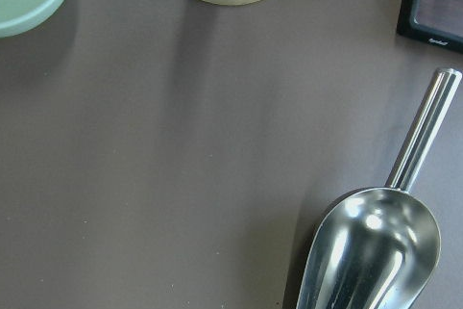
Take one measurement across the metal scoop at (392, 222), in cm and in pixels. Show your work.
Physical span ≈ 8.0 cm
Opposite edges: (351, 194), (438, 254)
Apparent span = √((438 − 351)² + (254 − 194)²) = 106 px
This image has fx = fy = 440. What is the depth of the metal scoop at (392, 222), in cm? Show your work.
Depth = focal length × physical span ÷ apparent span = 440 × 8.0 ÷ 106 = 33.2 cm
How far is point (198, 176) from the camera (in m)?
0.35
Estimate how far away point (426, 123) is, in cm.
32.0
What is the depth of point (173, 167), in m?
0.35
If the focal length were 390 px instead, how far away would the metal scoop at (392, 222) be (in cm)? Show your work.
Depth = focal length × physical span ÷ apparent span = 390 × 8.0 ÷ 106 = 29.4 cm
